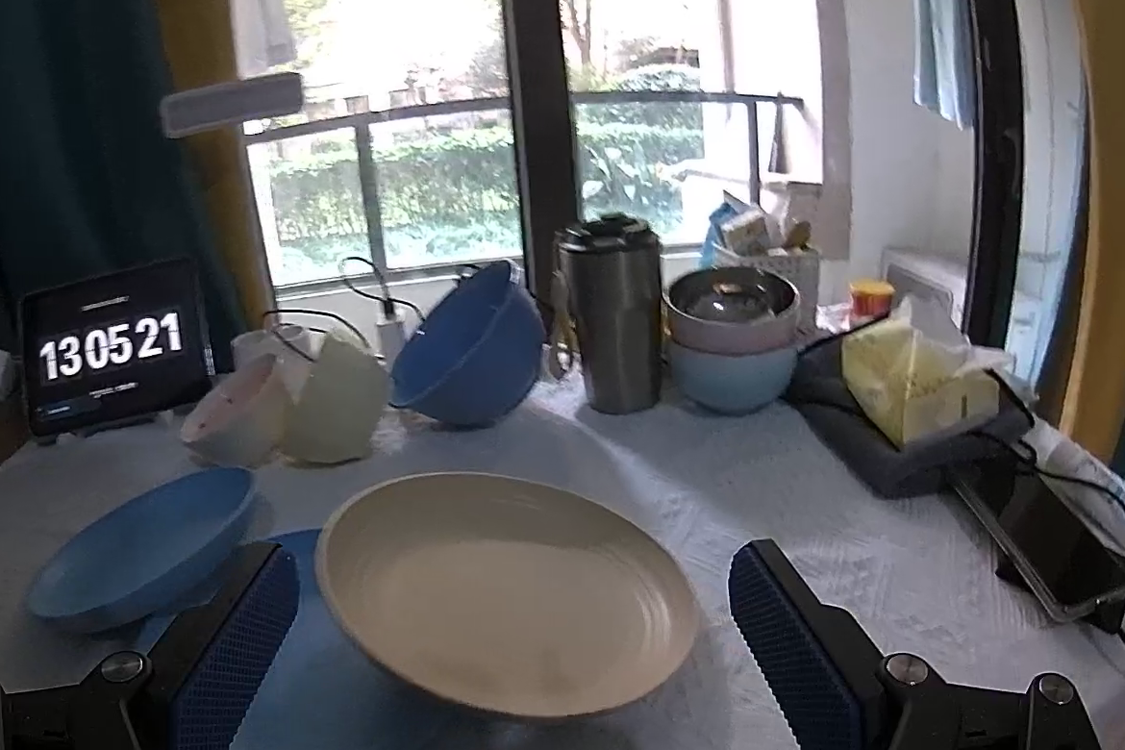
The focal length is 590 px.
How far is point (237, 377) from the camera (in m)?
0.54
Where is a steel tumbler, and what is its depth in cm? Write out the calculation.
Location: (613, 323)
Endpoints: (601, 217), (642, 410)
Apparent size = √((642 − 601)² + (410 − 217)²) = 197 px
Physical size ≈ 17.7 cm
Distance = focal length × physical size / apparent size = 590 × 17.7 / 197 = 53.0 cm
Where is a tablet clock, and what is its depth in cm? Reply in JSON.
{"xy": [115, 347], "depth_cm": 57.3}
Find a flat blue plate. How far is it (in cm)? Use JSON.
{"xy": [320, 703], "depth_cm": 25.8}
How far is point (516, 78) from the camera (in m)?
0.68
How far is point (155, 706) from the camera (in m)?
0.06
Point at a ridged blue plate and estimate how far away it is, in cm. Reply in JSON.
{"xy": [147, 554], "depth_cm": 36.4}
